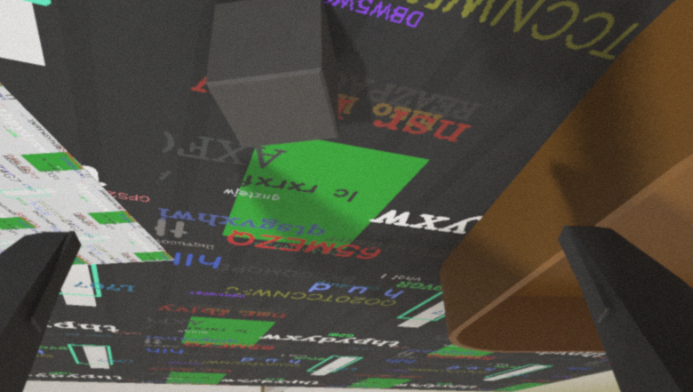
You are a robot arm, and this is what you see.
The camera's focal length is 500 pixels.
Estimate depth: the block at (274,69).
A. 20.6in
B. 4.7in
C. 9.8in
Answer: B.
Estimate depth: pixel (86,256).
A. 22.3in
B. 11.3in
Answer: B.
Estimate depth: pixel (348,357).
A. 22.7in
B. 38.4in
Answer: A.
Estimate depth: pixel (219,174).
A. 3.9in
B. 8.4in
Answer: B.
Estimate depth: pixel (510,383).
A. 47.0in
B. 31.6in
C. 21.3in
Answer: B.
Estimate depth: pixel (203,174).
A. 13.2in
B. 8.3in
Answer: B.
